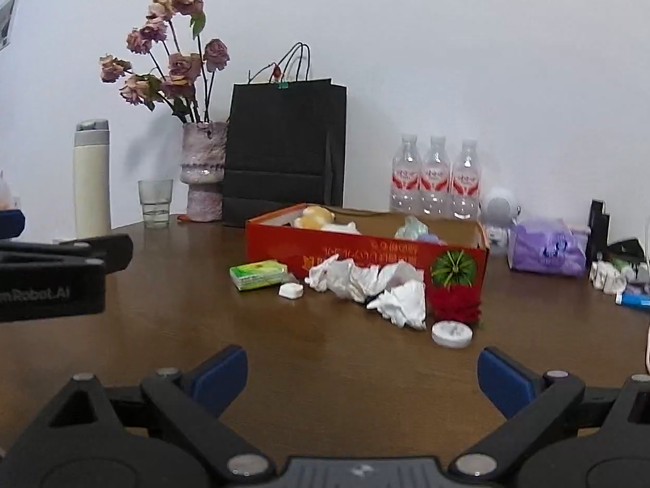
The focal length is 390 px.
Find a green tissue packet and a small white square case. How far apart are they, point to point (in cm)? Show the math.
Green tissue packet: at (257, 274), depth ≈ 46.7 cm
Small white square case: at (291, 291), depth ≈ 45.5 cm
Offset in the image plane ≈ 4.9 cm
Depth offset = 46.7 - 45.5 = 1.2 cm
Total distance = √(offset in the image plane² + depth offset²) = √(4.9² + 1.2²) = 5.0 cm
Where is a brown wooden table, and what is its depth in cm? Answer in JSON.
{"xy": [181, 327], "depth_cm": 35.8}
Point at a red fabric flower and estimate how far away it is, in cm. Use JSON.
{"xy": [455, 306], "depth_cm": 40.3}
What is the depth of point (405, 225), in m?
0.656
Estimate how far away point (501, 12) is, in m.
0.699
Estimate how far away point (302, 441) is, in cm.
22.6
